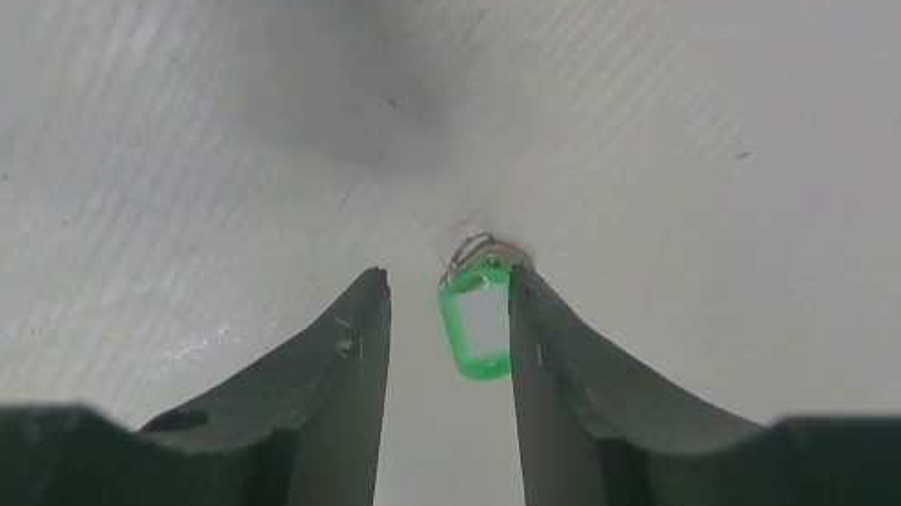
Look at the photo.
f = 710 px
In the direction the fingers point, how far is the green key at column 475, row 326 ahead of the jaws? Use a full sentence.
Moving straight along its axis, the tool tip reaches the level of the green key at column 475, row 326 after 2.4 cm.
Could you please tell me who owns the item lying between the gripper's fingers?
I'm sorry, but the photo can't tell me who owns it.
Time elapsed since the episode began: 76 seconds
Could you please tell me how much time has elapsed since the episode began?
76 seconds
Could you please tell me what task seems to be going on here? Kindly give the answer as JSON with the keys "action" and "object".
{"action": "positioning the gripper to pick up an item", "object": "key ring with a green tag"}
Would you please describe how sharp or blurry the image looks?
The image looks somewhat soft and blurry, with little fine detail.
